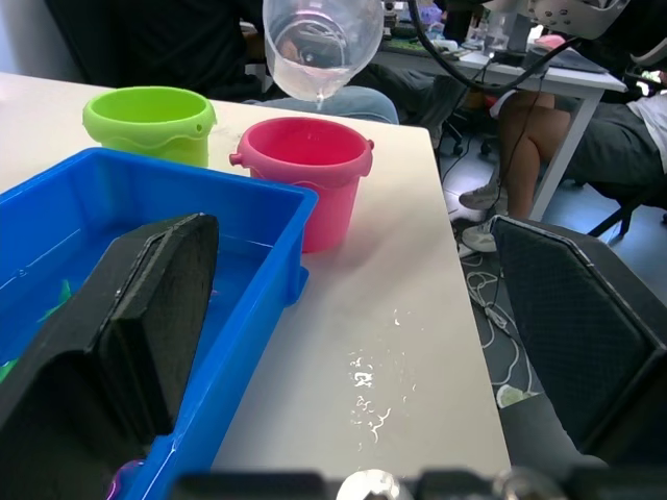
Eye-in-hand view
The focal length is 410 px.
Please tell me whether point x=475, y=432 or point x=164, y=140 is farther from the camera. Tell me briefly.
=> Farther: point x=164, y=140
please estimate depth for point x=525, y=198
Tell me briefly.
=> Close to 1333 mm.
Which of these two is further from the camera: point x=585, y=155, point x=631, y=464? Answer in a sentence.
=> That's point x=585, y=155.
